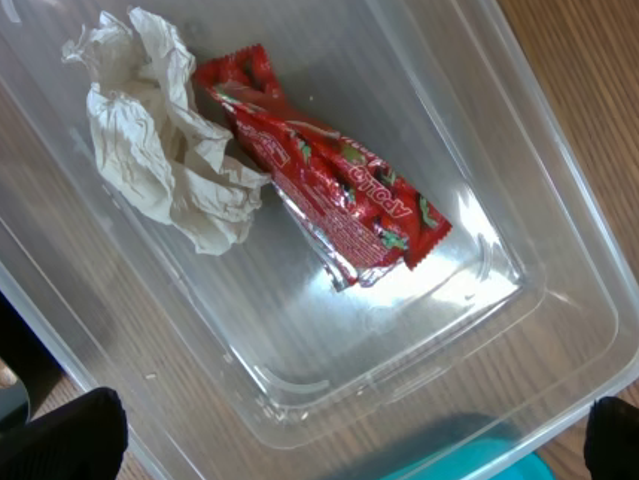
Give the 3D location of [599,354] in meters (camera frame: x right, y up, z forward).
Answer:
(0.171, -0.070, 0.281)

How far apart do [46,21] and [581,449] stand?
0.392 m

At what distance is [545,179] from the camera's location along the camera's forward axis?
0.860ft

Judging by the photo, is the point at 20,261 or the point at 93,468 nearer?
the point at 93,468

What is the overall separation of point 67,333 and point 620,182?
0.327m

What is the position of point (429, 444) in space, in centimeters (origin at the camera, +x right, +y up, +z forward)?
(6.8, -12.6, 29.2)

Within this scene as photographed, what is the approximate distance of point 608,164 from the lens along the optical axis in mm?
262

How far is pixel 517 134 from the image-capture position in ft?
0.849

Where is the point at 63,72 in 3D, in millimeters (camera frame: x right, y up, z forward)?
(-132, 87, 261)

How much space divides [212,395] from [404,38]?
22.9 centimetres

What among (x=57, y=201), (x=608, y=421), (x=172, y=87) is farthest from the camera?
(x=57, y=201)

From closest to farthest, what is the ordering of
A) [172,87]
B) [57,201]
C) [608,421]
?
1. [608,421]
2. [172,87]
3. [57,201]

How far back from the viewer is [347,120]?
0.261 meters

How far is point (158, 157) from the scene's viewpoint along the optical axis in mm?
215

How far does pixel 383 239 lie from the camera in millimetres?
224

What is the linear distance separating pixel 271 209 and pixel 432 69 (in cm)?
11.5

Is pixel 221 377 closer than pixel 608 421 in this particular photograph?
No

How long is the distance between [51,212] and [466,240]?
230 mm

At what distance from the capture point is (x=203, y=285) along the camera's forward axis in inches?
10.96

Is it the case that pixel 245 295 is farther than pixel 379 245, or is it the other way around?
pixel 245 295

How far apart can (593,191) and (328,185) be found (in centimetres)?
15.9

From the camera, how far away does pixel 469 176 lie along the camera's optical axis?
264 millimetres

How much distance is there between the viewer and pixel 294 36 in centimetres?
25.5
